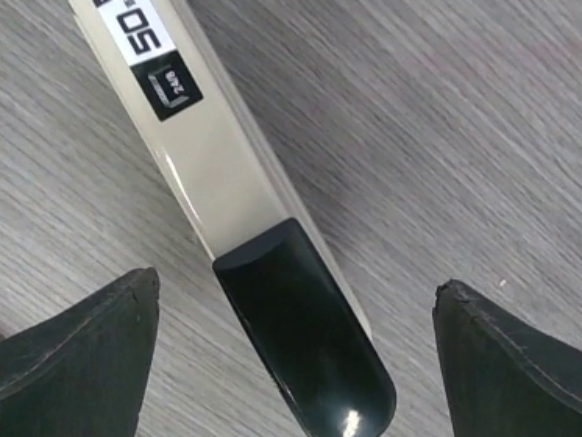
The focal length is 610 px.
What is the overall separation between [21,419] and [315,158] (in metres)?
0.143

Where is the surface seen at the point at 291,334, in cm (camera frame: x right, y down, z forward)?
(0.0, 3.0, 15.7)

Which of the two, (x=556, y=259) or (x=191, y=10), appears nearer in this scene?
(x=191, y=10)

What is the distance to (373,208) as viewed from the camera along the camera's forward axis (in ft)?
0.697

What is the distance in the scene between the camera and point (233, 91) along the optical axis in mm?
185

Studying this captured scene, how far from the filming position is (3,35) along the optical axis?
188 millimetres

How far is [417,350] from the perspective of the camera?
22.5cm

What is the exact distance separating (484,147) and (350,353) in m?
0.096

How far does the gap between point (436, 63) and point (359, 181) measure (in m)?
0.048

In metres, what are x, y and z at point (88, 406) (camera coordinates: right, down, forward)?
(-0.034, 0.031, 0.103)

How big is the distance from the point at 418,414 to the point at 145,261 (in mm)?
117

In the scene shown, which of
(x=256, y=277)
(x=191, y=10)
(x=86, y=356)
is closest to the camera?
(x=86, y=356)

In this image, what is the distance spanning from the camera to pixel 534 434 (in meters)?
0.084

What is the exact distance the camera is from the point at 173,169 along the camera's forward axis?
15.8cm

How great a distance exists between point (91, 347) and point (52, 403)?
0.016m

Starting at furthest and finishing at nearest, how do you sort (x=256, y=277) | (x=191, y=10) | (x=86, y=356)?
(x=191, y=10) → (x=256, y=277) → (x=86, y=356)

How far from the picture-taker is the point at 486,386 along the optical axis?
0.105 meters

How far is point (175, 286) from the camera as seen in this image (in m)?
0.210

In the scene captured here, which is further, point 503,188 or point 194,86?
point 503,188

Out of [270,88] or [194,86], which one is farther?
[270,88]

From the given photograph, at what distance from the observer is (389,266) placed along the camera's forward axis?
21.8 cm

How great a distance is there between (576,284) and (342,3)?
0.442 feet

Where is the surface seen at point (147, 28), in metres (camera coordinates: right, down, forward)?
(-0.037, -0.049, 0.157)
